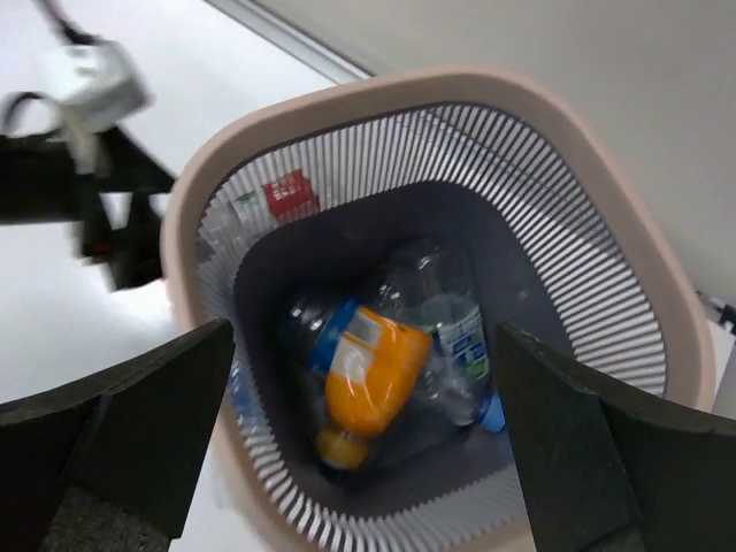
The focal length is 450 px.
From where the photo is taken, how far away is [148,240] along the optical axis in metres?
0.331

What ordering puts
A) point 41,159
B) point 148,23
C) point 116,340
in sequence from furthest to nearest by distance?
point 148,23 → point 116,340 → point 41,159

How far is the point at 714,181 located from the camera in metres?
0.487

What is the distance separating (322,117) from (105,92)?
126 mm

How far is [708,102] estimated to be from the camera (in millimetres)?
429

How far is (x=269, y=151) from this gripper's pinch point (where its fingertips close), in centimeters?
15.3

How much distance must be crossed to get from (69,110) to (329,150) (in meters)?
0.151

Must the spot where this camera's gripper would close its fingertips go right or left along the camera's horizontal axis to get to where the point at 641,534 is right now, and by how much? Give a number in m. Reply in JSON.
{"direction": "right", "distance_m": 0.047}

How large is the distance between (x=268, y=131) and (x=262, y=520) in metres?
0.192

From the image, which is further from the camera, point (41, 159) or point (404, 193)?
point (404, 193)

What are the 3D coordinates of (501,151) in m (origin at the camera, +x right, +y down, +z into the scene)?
(0.088, -0.087, 0.322)

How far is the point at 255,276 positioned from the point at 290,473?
0.498 feet

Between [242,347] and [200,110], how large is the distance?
45.6cm

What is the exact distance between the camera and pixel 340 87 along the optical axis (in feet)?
0.842

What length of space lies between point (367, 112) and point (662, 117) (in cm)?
36.8

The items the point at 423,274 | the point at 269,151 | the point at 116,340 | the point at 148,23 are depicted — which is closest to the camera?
the point at 269,151

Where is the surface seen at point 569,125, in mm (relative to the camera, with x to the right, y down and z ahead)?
(119, -91, 279)

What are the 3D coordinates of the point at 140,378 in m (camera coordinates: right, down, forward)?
(-0.050, 0.022, 0.094)

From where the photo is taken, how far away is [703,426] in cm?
6.5

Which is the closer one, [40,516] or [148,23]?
[40,516]

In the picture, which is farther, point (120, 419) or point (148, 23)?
point (148, 23)

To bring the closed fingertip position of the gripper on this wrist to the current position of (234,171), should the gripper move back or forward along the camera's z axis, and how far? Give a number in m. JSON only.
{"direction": "forward", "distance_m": 0.101}

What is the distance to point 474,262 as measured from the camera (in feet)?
1.371

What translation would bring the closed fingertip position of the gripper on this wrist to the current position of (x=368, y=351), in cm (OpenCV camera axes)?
(-0.1, 3.9, 18.4)

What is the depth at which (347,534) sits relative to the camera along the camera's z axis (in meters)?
0.207

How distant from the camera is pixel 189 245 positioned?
0.737 feet

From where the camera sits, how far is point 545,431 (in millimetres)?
102
